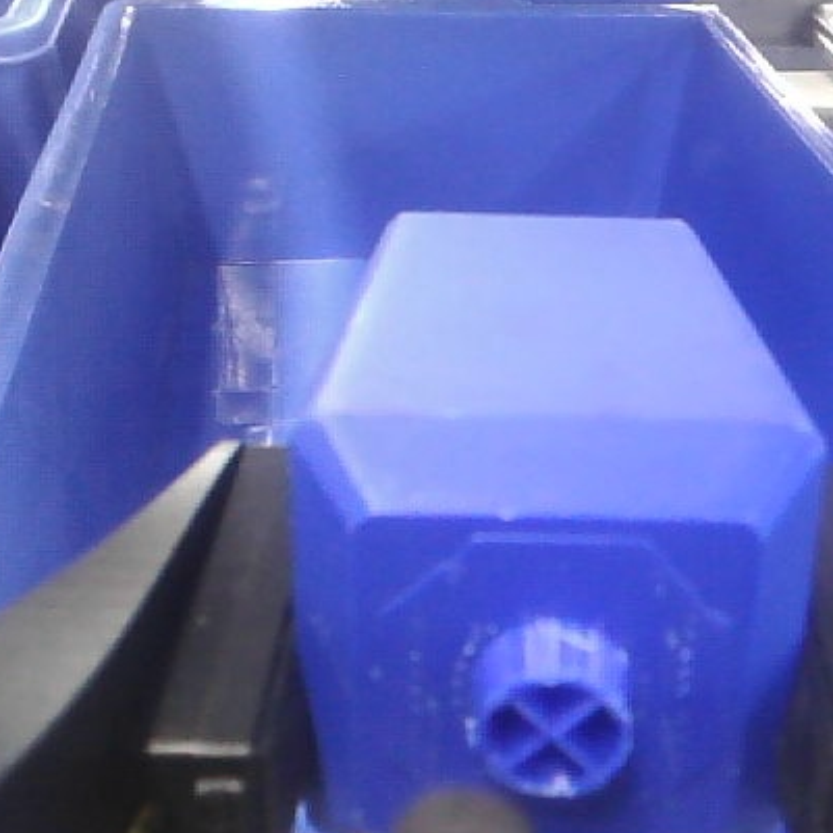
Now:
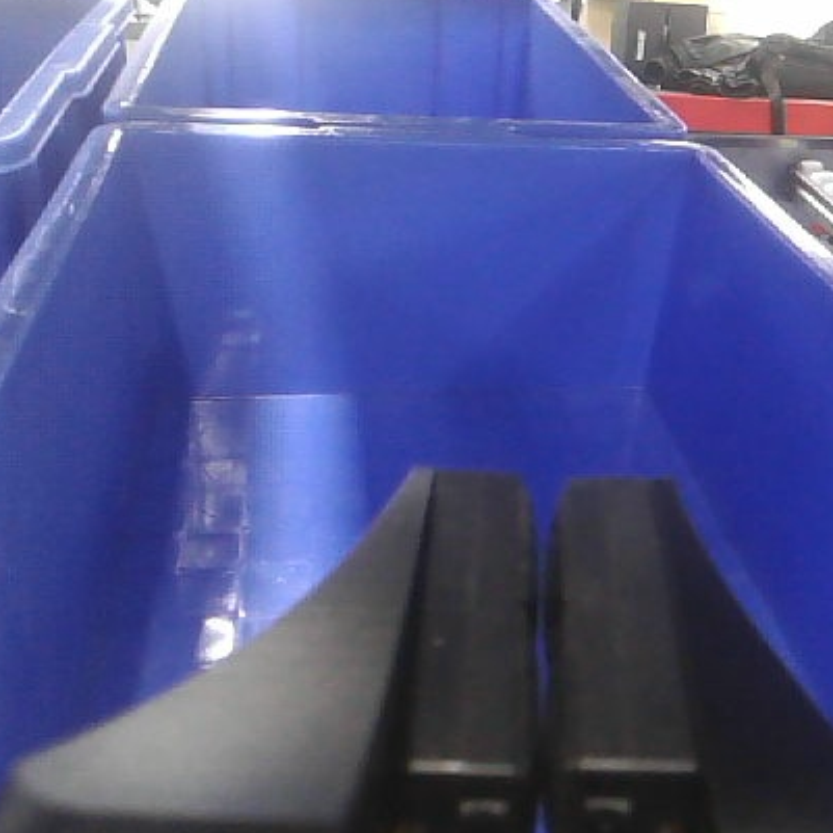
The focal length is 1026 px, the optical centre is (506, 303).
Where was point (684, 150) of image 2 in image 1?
[691, 15]
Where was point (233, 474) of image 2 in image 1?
[262, 337]
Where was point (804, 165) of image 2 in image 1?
[825, 8]
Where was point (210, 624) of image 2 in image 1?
hidden
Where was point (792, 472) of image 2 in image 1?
[782, 337]
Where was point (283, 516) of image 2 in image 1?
[309, 376]
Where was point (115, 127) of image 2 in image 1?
[127, 3]
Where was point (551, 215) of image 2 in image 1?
[559, 82]
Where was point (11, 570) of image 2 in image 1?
[67, 440]
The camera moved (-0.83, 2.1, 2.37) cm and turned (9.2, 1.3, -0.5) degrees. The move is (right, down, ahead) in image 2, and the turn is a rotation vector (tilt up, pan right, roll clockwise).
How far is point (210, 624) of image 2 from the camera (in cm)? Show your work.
In image 1: hidden, so can't triangulate
Estimated depth: about 45.9 cm
